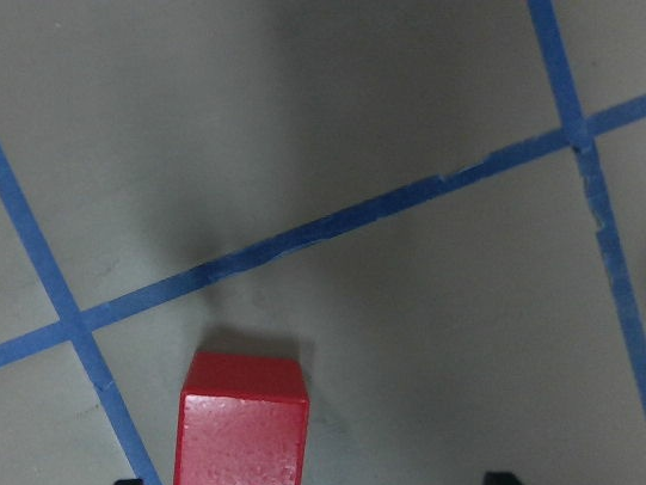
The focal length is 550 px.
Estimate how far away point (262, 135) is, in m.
0.233
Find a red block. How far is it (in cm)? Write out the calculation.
Pixel: (244, 409)
Edges: (178, 427), (305, 438)
Apparent size = √((305 - 178)² + (438 - 427)²) = 127 px
Actual size ≈ 4.8 cm
Depth = focal length × actual size / apparent size = 550 × 4.8 / 127 = 20.8 cm
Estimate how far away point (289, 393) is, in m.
0.215
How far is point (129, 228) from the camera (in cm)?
23.8
